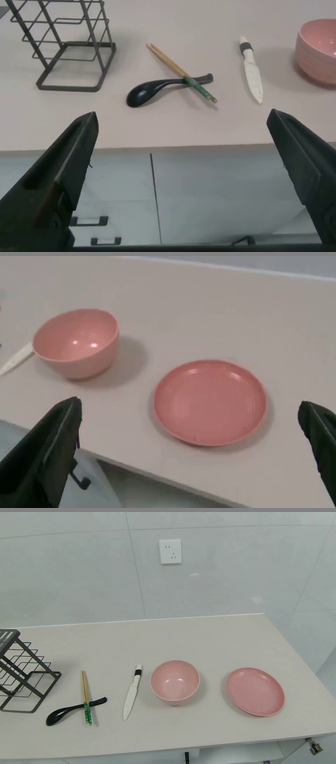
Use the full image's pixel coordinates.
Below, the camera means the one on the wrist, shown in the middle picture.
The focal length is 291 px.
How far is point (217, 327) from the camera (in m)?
0.57
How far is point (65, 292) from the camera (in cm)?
70.9
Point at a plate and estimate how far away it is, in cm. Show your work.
Location: (211, 401)
Endpoints: (152, 403), (267, 403)
Size in pixels = 267 - 152 = 115 px
True size ≈ 17.1 cm
Depth = focal length · true size / size in pixels = 291 · 17.1 / 115 = 43.3 cm
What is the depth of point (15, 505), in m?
0.07
